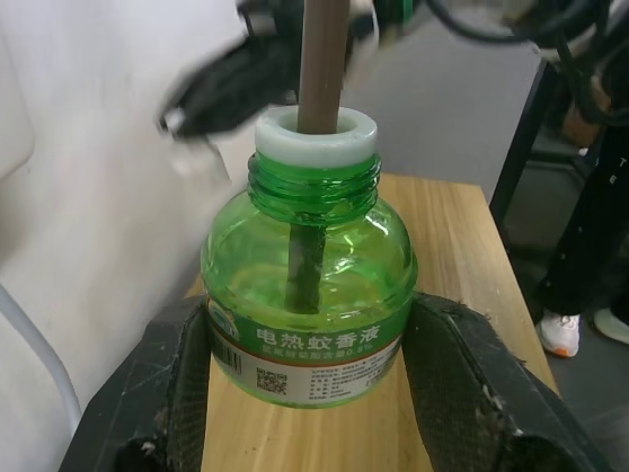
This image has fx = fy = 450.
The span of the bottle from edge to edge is 4.0 centimetres.
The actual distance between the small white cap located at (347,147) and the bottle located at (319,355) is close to 3.5 centimetres.
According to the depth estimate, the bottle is 7.7 centimetres from the camera.
